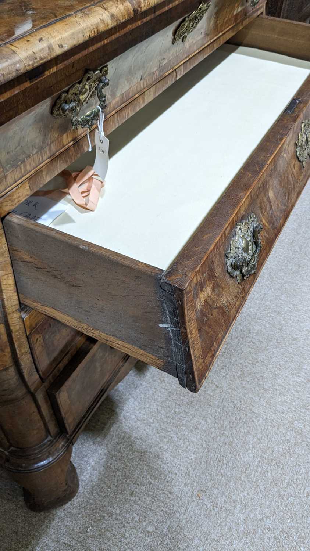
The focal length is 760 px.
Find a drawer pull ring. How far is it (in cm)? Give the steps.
Location: (244, 249)
Edges: (238, 282), (252, 212)
Size in the image = √((252 − 238)² + (282 − 212)²) = 71 px
Physical size ≈ 9.9 cm
Distance = focal length × physical size ÷ size in the image = 760 × 9.9 ÷ 71 = 106.0 cm
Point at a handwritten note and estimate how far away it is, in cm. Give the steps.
Location: (40, 209)
Edges: (12, 210), (66, 209)
Size in the image = √((66 − 12)² + (210 − 209)²) = 54 px
Physical size ≈ 8.2 cm
Distance = focal length × physical size ÷ size in the image = 760 × 8.2 ÷ 54 = 115.4 cm
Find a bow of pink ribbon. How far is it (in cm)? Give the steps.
Location: (84, 187)
Edges: (68, 170), (96, 205)
Size in the image = √((96 − 68)² + (205 − 170)²) = 45 px
Physical size ≈ 7.0 cm
Distance = focal length × physical size ÷ size in the image = 760 × 7.0 ÷ 45 = 118.2 cm
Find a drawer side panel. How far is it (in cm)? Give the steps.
Location: (92, 290)
Edges: (6, 232), (171, 343)
Size in the image = √((171 − 6)² + (343 − 232)²) = 199 px
Physical size ≈ 25.8 cm
Distance = focal length × physical size ÷ size in the image = 760 × 25.8 ÷ 199 = 98.5 cm
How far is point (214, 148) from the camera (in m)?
1.26
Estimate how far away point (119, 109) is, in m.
1.13
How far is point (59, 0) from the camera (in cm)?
94.5
